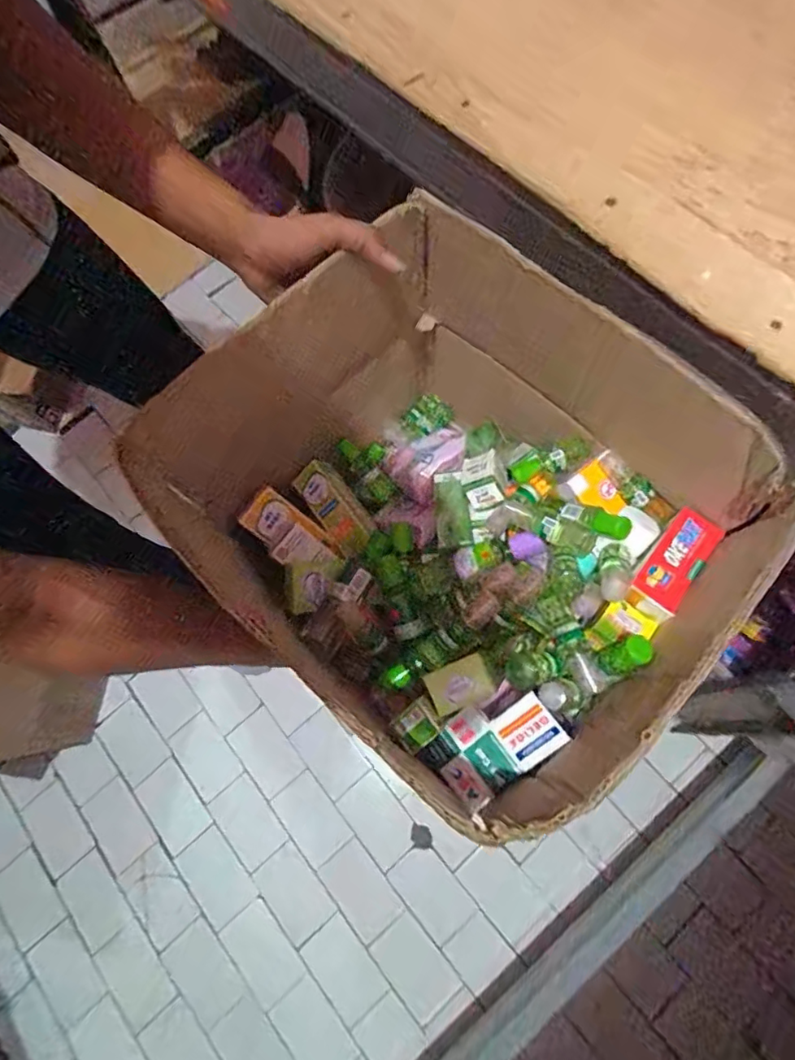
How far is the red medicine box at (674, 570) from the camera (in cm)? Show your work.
Endpoints: (703, 517), (644, 610)
Actual size ≈ 8.4 cm
Size in pixels = √((703 - 644)² + (610 - 517)²) = 110 px
Focal length ≈ 540 px
Distance from the camera = focal length · actual size / size in pixels = 540 · 8.4 / 110 = 41.2 cm
